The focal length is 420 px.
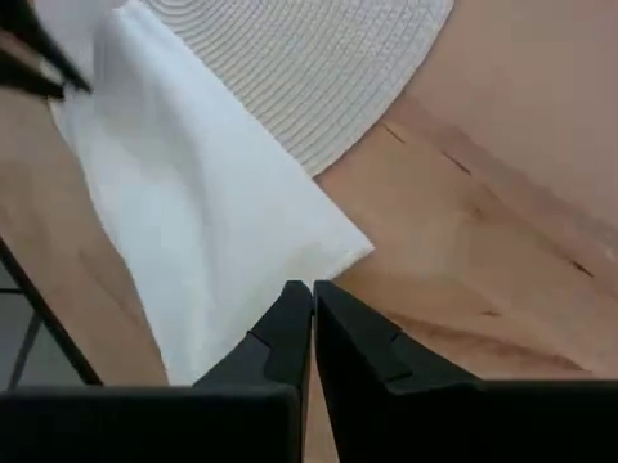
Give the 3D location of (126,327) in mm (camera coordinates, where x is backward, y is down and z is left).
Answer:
(-317, 74, 141)

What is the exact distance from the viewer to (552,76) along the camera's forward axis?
17.7 cm

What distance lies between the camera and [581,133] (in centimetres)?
17.3

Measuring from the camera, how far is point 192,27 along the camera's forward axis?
0.885 feet

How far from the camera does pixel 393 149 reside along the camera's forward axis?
0.210 m

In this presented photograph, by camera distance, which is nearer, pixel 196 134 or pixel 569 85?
pixel 569 85

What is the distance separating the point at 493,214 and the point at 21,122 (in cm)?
41.9

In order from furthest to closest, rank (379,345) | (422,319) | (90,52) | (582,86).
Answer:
(90,52) → (422,319) → (582,86) → (379,345)

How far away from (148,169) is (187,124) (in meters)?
0.046

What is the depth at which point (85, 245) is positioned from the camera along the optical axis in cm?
33.9

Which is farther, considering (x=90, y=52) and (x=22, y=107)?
(x=22, y=107)

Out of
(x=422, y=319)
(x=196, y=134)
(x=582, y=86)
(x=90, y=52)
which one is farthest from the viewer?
(x=90, y=52)

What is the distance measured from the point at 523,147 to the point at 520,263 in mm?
49

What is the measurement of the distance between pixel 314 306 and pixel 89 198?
12.06 inches

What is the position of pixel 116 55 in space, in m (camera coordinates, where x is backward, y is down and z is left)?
(-0.263, -0.115, 0.125)

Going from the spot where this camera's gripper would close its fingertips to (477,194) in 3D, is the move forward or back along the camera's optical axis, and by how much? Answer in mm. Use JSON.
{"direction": "forward", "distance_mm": 83}

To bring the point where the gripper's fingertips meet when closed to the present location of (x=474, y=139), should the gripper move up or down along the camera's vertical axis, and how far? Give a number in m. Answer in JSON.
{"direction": "up", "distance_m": 0.059}

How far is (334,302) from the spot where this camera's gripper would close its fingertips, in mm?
19

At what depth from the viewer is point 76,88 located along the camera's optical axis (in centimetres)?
27.9

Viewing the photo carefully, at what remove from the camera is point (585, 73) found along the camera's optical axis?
0.171 metres

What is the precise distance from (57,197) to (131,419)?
0.389m

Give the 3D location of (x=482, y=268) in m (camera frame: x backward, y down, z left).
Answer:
(-0.193, 0.016, -0.077)

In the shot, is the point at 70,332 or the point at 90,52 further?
the point at 70,332

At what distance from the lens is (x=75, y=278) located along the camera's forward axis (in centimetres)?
34.9

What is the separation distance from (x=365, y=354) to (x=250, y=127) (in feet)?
0.634

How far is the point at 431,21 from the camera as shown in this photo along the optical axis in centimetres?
19.8

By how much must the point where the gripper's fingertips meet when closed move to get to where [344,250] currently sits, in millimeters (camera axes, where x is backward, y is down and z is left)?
(-105, -8, -14)
